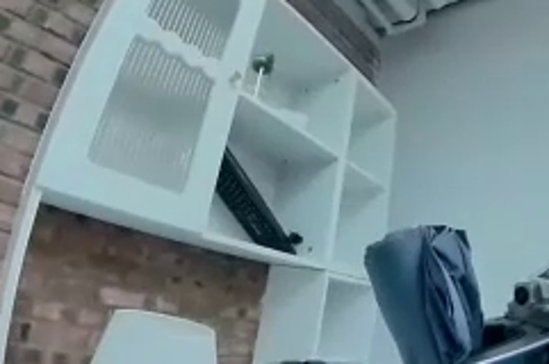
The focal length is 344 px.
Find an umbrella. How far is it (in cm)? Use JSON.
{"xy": [429, 299], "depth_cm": 23.2}
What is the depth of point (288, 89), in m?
1.15
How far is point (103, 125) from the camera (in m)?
0.51
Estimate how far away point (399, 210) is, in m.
1.50
